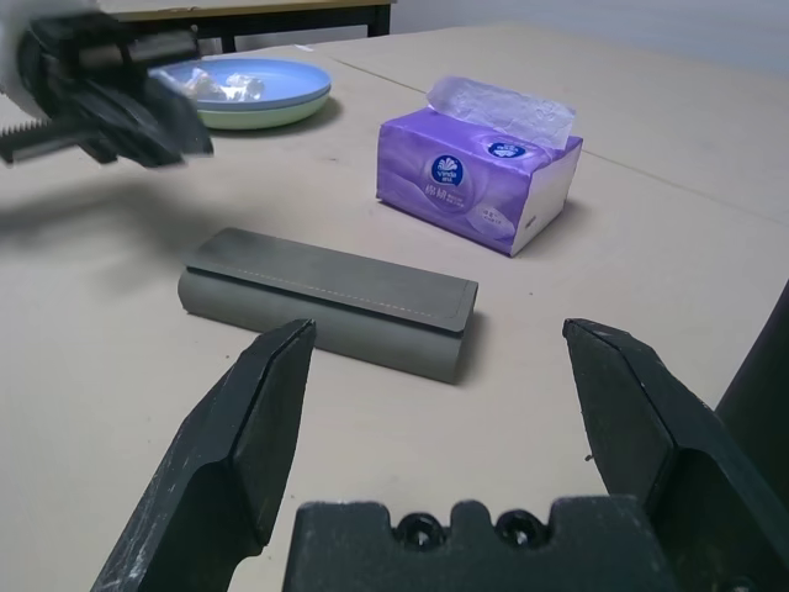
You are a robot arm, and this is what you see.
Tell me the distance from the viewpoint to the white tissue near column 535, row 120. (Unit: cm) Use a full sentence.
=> The distance between the lens and the white tissue near column 535, row 120 is 32.7 cm.
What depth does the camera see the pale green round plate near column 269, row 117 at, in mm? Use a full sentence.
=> The camera sees the pale green round plate near column 269, row 117 at a depth of 475 mm.
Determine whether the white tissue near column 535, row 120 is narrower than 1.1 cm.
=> no
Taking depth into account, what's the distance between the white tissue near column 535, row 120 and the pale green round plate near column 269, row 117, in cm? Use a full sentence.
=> Between the white tissue near column 535, row 120 and the pale green round plate near column 269, row 117, the distance is 26.8 cm.
